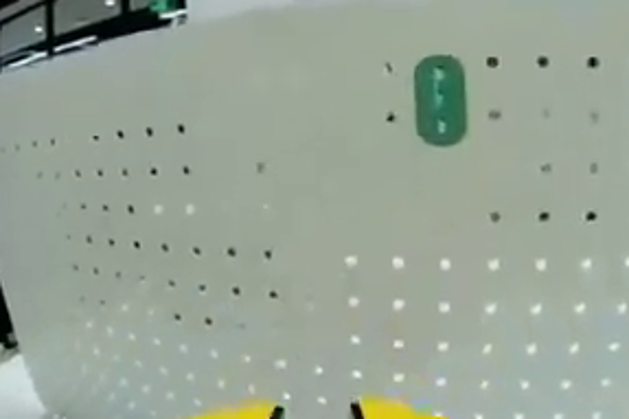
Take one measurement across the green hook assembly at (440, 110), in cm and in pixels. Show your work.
True span ≈ 4.5 cm
Endpoints: (437, 55), (443, 145)
Span in the image = √((443 - 437)² + (145 - 55)²) = 90 px
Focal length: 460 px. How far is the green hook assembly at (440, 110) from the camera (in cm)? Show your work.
Distance = focal length × true span / span in the image = 460 × 4.5 / 90 = 23.0 cm
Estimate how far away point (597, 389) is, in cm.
22.0
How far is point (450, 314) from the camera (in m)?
0.242
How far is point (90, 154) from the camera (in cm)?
30.4
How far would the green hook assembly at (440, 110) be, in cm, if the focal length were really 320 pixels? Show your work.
Distance = focal length × true span / span in the image = 320 × 4.5 / 90 = 16.0 cm
